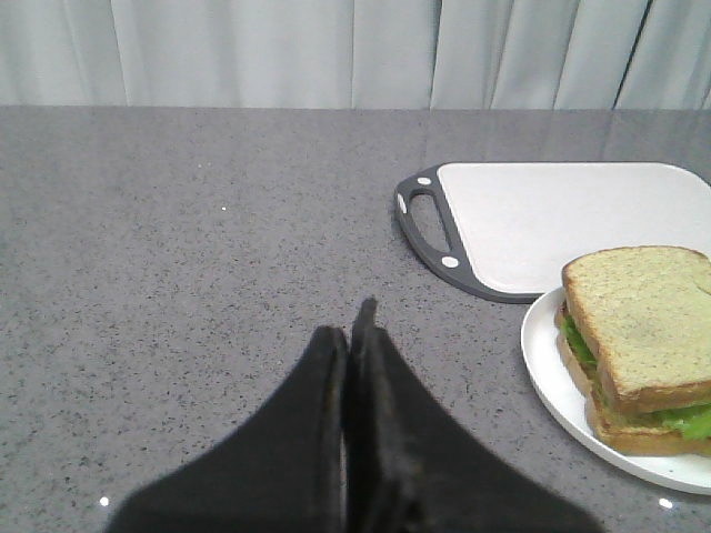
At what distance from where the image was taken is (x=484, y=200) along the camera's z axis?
0.578 m

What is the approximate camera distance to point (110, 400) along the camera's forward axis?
36.1 centimetres

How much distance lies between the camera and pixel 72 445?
1.092 ft

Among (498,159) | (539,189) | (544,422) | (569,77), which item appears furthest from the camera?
(569,77)

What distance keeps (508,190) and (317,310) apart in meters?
0.277

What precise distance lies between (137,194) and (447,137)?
0.392 m

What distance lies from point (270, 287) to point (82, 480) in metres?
0.195

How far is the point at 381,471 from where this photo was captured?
0.071 m

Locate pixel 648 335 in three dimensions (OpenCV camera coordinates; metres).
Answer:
(0.184, 0.059, 0.347)

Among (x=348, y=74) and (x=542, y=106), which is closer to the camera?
(x=348, y=74)

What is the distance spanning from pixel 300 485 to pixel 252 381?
12.98 inches

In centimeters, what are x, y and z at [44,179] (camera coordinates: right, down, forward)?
(-33.9, -6.8, 59.8)

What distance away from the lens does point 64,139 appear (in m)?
0.680

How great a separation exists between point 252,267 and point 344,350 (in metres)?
0.375

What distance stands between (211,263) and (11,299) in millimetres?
156

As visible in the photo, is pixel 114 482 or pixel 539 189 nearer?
pixel 114 482

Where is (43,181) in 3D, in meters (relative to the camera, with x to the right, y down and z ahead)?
(-0.338, -0.065, 0.594)

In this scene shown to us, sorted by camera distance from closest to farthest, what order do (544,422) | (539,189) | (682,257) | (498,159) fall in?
1. (544,422)
2. (682,257)
3. (539,189)
4. (498,159)

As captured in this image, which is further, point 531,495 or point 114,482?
point 114,482

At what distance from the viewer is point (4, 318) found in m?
0.421

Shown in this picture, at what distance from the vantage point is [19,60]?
0.724 metres

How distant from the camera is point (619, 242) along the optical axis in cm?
51.9

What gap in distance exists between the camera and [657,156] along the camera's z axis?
2.267 feet
